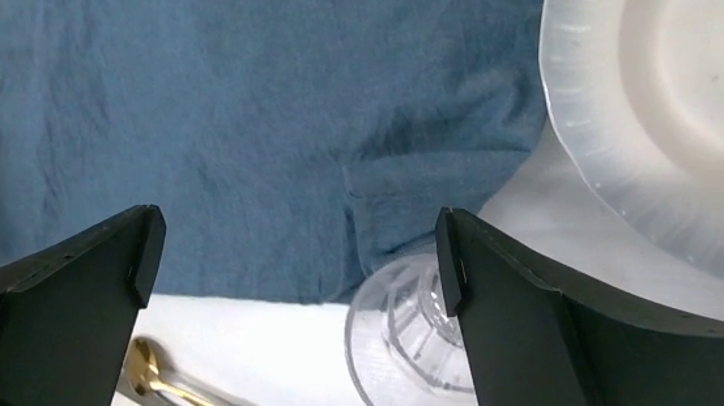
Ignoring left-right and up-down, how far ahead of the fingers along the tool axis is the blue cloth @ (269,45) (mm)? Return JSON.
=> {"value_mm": 182}
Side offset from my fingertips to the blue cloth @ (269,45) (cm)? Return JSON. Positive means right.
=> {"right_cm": -2.6}
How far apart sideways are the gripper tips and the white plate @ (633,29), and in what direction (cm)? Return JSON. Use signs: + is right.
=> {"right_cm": 15.2}
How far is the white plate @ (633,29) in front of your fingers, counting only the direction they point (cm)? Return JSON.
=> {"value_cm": 11.6}
